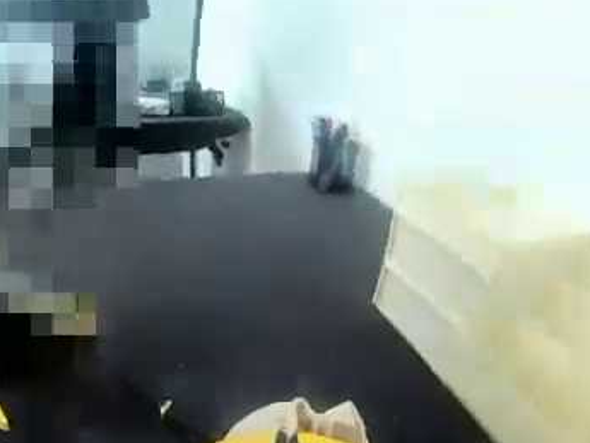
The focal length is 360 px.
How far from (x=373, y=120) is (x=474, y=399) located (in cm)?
56.5

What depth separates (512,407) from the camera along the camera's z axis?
0.22m

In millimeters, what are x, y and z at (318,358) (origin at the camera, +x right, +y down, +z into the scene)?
(22, 126, 318)

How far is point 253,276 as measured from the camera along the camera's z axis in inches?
16.94

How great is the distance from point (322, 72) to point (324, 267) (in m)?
0.59

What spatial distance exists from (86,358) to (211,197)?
401 mm

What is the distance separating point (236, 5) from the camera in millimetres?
1442

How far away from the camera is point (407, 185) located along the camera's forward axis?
335 millimetres

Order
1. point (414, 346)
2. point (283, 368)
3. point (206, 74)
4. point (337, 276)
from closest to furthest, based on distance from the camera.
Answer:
point (283, 368)
point (414, 346)
point (337, 276)
point (206, 74)

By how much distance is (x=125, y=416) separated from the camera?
9.08 inches

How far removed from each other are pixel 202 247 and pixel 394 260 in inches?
10.04

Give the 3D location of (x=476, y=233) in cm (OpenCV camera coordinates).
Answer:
(14.4, 0.6, 26.3)

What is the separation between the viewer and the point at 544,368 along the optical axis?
0.25 meters

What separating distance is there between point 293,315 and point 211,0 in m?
2.16

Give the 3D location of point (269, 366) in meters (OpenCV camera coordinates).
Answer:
(-0.023, 0.128, 0.302)

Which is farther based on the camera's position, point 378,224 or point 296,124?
point 296,124

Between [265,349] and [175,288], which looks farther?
[175,288]

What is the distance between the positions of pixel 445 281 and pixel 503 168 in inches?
9.80

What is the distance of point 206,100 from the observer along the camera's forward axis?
138.4 centimetres

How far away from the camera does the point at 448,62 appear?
0.50 meters

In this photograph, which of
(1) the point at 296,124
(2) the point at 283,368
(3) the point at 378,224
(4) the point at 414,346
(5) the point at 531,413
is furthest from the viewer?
(1) the point at 296,124

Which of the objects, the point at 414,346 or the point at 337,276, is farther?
the point at 337,276

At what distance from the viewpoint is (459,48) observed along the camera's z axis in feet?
1.56
